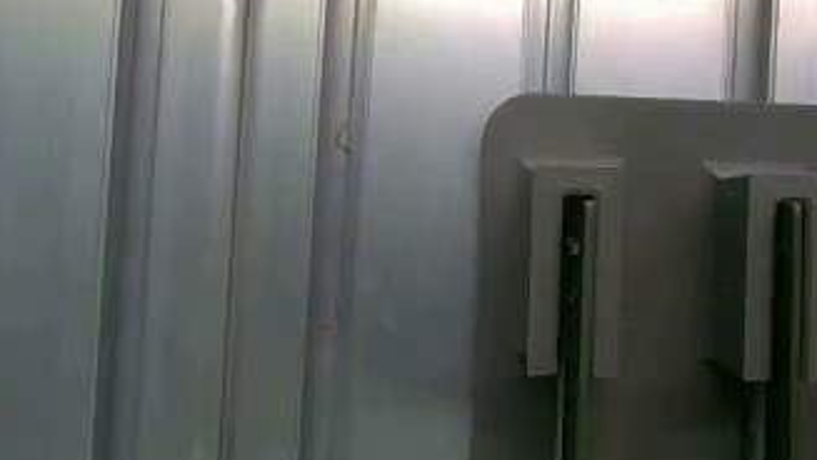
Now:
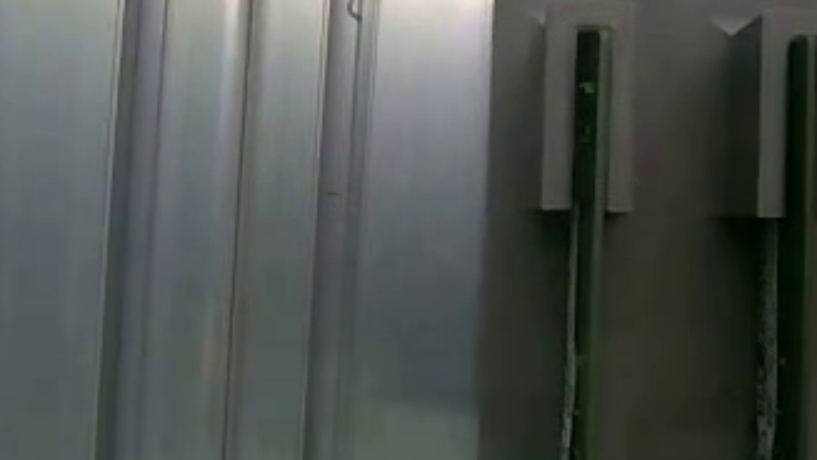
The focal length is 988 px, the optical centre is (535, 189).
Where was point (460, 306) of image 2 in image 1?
[448, 448]
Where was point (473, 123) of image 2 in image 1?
[460, 264]
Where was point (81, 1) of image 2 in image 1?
[68, 140]
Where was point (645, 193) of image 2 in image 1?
[632, 339]
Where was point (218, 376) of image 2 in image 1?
out of view
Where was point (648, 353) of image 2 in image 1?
out of view
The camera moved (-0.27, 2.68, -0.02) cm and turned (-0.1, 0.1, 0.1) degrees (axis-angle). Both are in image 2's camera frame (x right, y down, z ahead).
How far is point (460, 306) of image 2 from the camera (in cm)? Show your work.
In image 1: (448, 448)
Lens distortion: small
Without the rotation = (448, 448) rotated by (0.1, -0.1, -0.1) degrees = (447, 446)
Parallax in y = 446 - 306 = 140 px
Pixels from centre = 446 - 189 = 257 px
Depth = (focal length × move down - pixels from centre × move ahead) / parallax = (988 × 2.68 - 257 × (-0.02)) / 140 = (2647.84 - (-5.14)) / 140 = 2652.98 / 140 = 18.9 cm
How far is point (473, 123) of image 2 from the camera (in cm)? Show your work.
In image 1: (460, 264)
Lens distortion: small
Without the rotation = (460, 264) rotated by (0.1, -0.1, -0.1) degrees = (458, 262)
Parallax in y = 262 - 123 = 139 px
Pixels from centre = 262 - 189 = 73 px
Depth = (focal length × move down - pixels from centre × move ahead) / parallax = (988 × 2.68 - 73 × (-0.02)) / 139 = (2647.84 - (-1.46)) / 139 = 2649.3 / 139 = 19.1 cm
